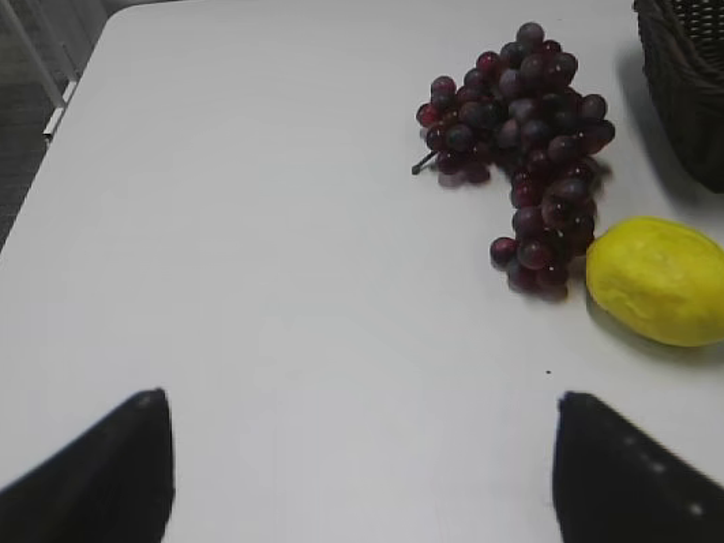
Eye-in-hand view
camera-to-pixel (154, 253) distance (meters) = 0.44
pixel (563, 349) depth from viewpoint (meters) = 0.37
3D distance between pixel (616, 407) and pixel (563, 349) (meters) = 0.04
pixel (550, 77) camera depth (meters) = 0.42
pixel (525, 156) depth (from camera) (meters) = 0.42
